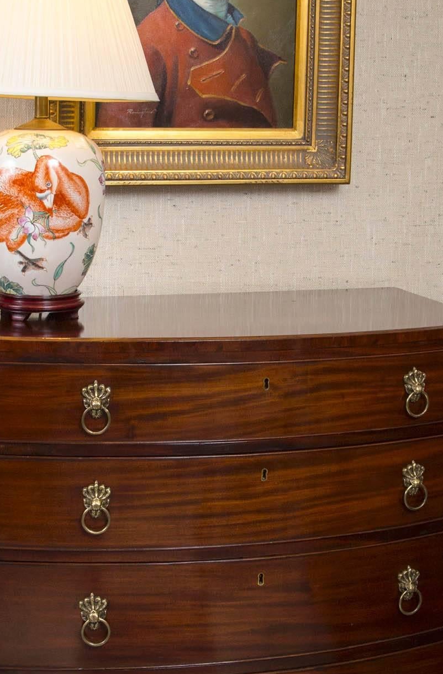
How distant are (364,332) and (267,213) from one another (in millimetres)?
558

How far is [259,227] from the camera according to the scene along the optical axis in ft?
8.86

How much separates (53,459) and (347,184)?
0.99 meters

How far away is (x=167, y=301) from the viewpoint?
2.52m

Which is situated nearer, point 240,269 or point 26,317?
point 26,317

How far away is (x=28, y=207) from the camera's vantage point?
2118 mm

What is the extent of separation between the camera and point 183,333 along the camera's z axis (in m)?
2.16

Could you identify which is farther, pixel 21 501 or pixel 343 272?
pixel 343 272

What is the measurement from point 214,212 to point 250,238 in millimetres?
97

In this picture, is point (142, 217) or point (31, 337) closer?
point (31, 337)

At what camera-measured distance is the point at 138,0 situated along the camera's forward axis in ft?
8.24

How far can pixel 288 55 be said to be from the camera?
2635 millimetres

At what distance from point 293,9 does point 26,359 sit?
101 centimetres

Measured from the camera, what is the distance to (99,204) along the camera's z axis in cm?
219

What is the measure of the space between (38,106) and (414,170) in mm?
843

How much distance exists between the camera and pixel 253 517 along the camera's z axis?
220 centimetres

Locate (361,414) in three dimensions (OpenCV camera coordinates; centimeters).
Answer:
(25, 14, 225)

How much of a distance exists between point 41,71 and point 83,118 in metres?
0.47

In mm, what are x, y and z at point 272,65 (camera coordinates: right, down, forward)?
(103, -557, 2628)

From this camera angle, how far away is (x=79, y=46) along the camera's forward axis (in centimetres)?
207

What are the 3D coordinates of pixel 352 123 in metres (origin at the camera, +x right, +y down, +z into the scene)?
(0.28, -0.45, 2.70)
